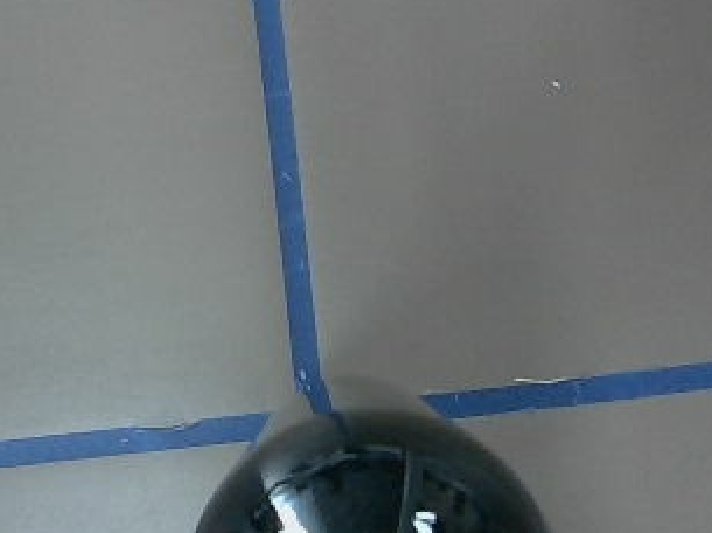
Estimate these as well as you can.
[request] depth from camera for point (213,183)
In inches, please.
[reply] 15.8 inches.
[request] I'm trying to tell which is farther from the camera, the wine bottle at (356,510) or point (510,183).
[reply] Point (510,183).
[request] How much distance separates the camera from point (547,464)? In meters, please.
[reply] 0.406 meters.
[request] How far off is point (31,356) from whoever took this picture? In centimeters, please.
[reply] 40.1 centimeters.
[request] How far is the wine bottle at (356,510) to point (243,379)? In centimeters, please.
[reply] 21.7 centimeters.
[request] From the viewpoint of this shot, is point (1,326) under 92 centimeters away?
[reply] Yes.
